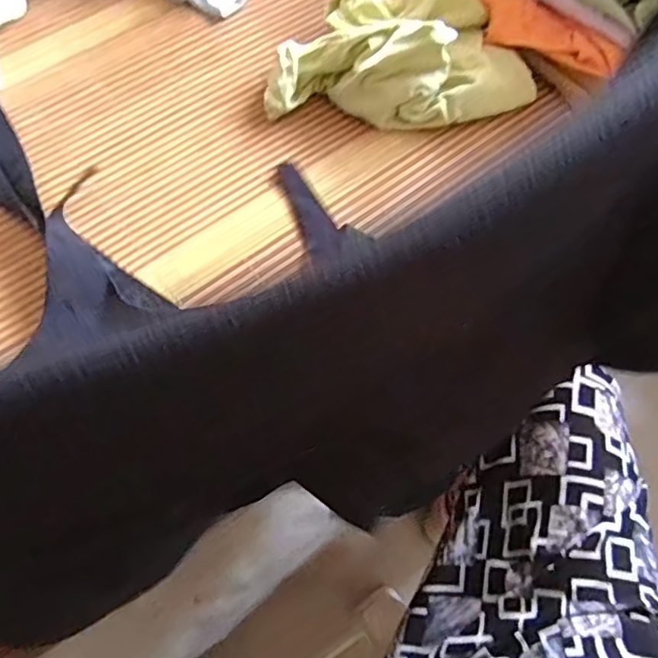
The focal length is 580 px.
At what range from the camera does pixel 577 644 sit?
40.7 centimetres

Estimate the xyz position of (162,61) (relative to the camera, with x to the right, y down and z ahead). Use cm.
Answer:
(-16.5, -26.1, 57.0)

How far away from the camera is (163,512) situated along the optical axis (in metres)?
0.420

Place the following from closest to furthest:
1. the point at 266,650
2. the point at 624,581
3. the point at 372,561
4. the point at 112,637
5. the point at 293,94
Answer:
the point at 112,637 < the point at 624,581 < the point at 293,94 < the point at 266,650 < the point at 372,561

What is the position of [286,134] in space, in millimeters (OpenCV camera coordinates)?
(-40, -176, 533)

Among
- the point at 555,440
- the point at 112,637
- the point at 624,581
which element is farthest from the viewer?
the point at 555,440

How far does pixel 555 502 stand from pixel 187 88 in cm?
49.4

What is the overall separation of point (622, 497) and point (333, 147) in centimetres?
38.2

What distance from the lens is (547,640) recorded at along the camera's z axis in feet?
1.363

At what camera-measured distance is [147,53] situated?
0.577 metres

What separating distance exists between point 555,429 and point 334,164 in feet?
0.984

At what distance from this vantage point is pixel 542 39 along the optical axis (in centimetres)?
56.2

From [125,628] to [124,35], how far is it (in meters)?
0.558

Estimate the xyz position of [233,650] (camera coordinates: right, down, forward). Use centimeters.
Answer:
(-13.6, 45.6, 78.8)

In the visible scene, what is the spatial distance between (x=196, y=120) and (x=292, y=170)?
105mm

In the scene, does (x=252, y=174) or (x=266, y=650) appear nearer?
(x=252, y=174)

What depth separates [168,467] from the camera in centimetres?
42.3

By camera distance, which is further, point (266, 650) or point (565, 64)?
point (266, 650)

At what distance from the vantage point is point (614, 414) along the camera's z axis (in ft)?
1.659

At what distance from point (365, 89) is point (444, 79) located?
0.074m

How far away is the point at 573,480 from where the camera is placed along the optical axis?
1.546ft

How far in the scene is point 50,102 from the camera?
544mm

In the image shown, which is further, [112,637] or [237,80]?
[237,80]
